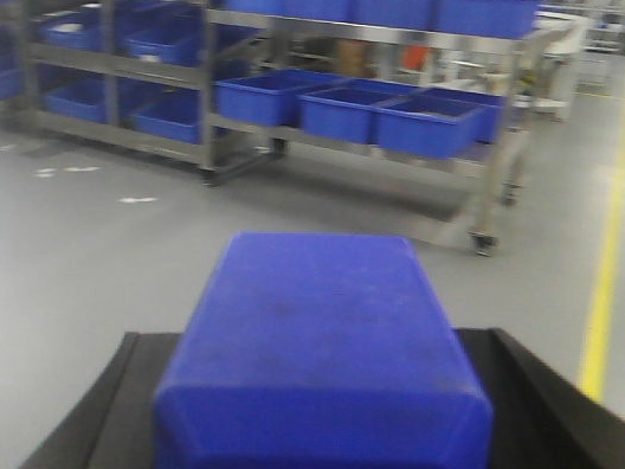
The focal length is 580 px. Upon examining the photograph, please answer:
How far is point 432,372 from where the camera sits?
78 millimetres

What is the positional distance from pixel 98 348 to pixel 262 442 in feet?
6.022

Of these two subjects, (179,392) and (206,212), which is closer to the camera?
(179,392)

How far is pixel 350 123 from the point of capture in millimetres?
2315

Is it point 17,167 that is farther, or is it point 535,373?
point 17,167

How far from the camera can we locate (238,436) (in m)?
0.070

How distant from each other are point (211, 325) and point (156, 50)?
2.848 metres

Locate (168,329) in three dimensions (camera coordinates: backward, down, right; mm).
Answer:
(-1855, 297, -448)

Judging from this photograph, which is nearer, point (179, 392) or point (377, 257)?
point (179, 392)

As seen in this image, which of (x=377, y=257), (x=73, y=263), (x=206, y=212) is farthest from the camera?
(x=206, y=212)

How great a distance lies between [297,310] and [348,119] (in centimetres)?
226.2

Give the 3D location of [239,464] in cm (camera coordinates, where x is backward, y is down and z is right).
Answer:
(-6.9, 2.6, -0.8)

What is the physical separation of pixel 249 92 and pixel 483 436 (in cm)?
250.7

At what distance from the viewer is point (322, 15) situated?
2303 mm

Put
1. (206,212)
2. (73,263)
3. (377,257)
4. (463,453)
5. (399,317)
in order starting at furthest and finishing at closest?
(206,212) > (73,263) > (377,257) > (399,317) > (463,453)

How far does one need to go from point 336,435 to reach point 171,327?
6.140 ft

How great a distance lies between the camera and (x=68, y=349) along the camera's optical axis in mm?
1720

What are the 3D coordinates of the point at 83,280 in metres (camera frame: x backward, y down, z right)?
(-2.010, 0.153, -0.774)

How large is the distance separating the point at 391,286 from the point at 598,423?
0.036 metres

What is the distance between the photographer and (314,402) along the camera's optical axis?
0.242 feet

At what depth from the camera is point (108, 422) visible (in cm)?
8.8

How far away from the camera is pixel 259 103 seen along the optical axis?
2.457 meters

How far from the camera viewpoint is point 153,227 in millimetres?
2408
